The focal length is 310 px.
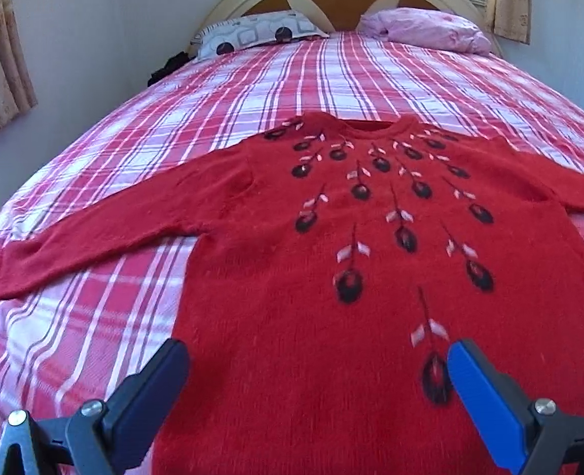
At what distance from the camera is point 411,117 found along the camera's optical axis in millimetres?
424

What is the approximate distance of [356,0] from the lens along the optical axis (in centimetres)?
134.8

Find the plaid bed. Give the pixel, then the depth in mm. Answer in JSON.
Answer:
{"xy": [453, 74], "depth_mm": 708}

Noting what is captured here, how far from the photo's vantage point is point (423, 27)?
3.455ft

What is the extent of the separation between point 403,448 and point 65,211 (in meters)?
0.477

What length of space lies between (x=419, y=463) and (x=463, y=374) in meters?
0.075

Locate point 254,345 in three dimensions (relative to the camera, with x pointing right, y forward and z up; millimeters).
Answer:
(-24, 185, -67)

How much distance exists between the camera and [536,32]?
116.6 cm

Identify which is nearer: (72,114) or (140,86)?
(72,114)

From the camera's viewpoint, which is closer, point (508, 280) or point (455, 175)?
point (508, 280)

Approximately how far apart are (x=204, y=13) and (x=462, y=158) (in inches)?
74.26

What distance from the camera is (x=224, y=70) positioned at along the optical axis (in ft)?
2.938

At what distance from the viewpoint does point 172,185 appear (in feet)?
1.156

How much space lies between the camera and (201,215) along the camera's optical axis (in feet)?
0.969

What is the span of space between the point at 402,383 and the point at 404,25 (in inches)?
56.29

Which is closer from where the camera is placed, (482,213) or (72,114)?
(482,213)

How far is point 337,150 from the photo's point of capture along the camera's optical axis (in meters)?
0.369

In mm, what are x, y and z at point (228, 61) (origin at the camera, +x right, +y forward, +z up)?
(-255, 1043, 677)
